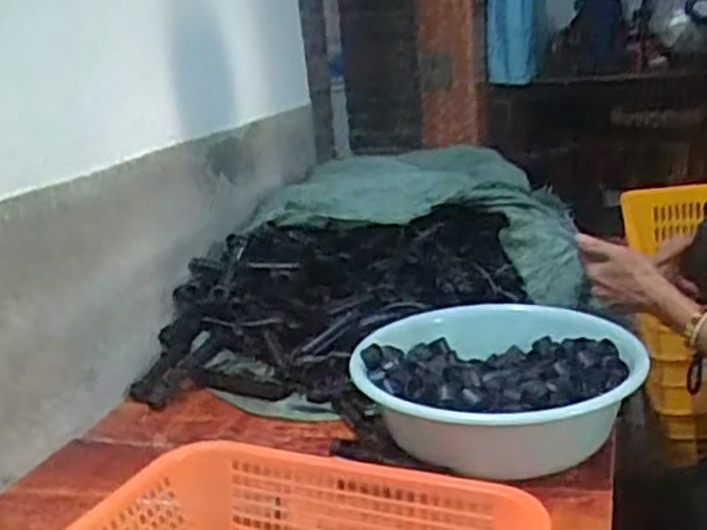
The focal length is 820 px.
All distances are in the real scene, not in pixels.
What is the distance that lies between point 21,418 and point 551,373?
0.55 meters

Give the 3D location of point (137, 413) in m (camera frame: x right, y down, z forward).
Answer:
(-0.266, 0.183, 1.029)

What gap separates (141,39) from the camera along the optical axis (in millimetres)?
1187

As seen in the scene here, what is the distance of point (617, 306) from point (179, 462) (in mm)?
514

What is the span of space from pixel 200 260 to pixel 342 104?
5.731 feet

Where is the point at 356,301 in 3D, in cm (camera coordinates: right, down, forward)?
(0.4, 5.0, 112.2)

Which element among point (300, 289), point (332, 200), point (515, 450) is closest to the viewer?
point (515, 450)

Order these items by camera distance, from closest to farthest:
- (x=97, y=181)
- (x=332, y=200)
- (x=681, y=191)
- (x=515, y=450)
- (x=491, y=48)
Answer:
(x=515, y=450), (x=97, y=181), (x=332, y=200), (x=681, y=191), (x=491, y=48)

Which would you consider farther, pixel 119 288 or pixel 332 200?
pixel 332 200

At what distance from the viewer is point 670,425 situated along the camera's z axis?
3.936 ft

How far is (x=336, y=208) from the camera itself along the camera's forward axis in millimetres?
1289

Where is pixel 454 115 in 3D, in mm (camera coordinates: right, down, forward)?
(338, -500, 2740)

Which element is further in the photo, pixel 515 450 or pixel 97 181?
pixel 97 181

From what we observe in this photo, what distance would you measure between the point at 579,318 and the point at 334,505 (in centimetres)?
39.8

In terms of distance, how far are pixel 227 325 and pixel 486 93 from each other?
1.75 metres

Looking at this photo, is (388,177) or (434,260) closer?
(434,260)

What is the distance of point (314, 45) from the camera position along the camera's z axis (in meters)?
2.24

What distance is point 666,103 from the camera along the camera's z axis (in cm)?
274.1

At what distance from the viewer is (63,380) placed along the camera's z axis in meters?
0.95

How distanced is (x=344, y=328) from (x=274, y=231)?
239 millimetres

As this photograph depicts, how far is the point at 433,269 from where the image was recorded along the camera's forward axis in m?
1.19

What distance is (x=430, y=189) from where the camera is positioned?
1.25 m

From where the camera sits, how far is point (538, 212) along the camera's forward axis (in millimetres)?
1197
